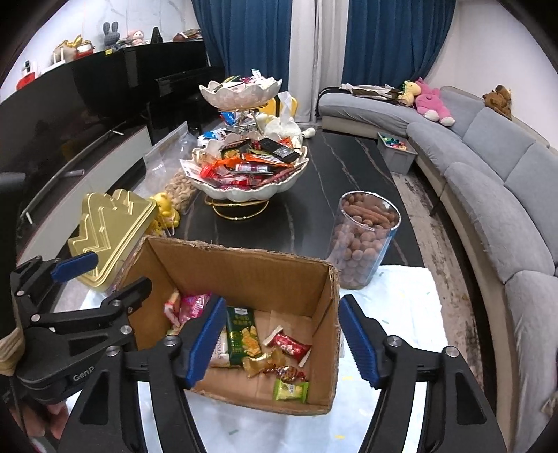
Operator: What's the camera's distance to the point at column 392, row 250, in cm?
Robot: Estimated at 42.8 cm.
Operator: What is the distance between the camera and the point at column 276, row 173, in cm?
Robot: Approximately 41.3 cm.
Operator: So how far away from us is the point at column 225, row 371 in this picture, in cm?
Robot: 25.9 cm or so.
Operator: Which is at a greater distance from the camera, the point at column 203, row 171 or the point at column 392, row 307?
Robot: My answer is the point at column 203, row 171.
